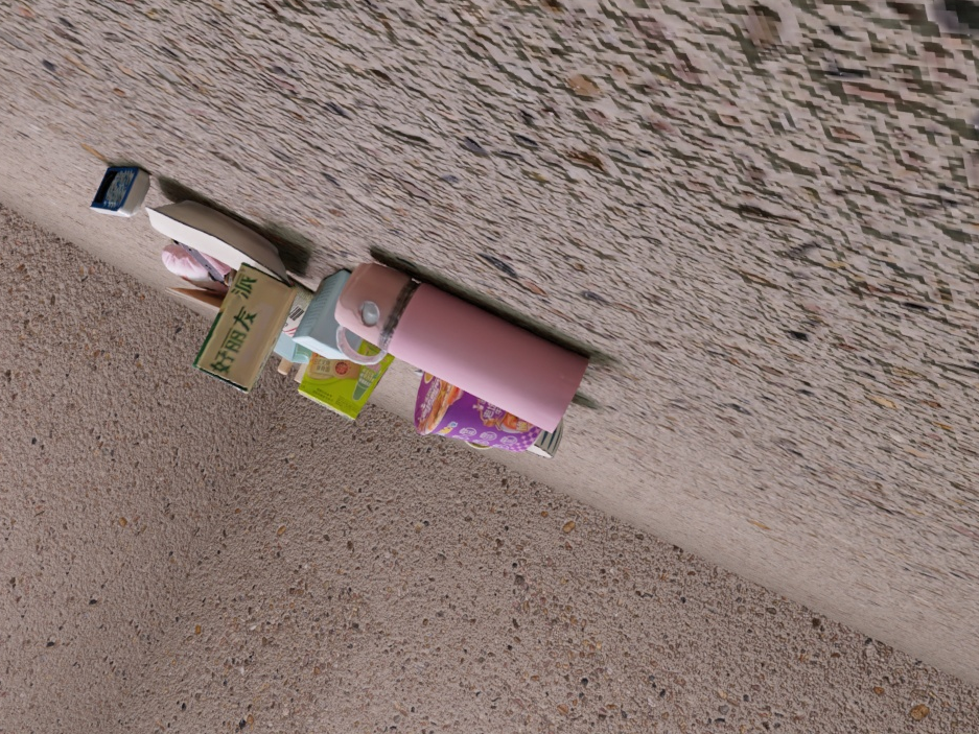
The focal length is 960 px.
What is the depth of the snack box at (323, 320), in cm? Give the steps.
Edge pixels: (339, 269), (335, 359)
Physical size across the view ≈ 9.2 cm
Apparent size = √((339 - 335)² + (359 - 269)²) = 90 px
Depth = focal length · physical size / apparent size = 960 · 9.2 / 90 = 98.1 cm
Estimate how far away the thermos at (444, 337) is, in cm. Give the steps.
Edge pixels: (343, 286), (572, 398)
Physical size across the view ≈ 20.5 cm
Apparent size = √((572 - 343)² + (398 - 286)²) = 255 px
Depth = focal length · physical size / apparent size = 960 · 20.5 / 255 = 77.2 cm
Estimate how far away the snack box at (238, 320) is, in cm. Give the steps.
Edge pixels: (271, 276), (221, 380)
Physical size across the view ≈ 12.2 cm
Apparent size = √((271 - 221)² + (380 - 276)²) = 115 px
Depth = focal length · physical size / apparent size = 960 · 12.2 / 115 = 101.8 cm
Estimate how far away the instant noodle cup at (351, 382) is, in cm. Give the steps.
Edge pixels: (298, 391), (393, 357)
Physical size across the view ≈ 12.4 cm
Apparent size = √((393 - 298)² + (391 - 357)²) = 101 px
Depth = focal length · physical size / apparent size = 960 · 12.4 / 101 = 117.9 cm
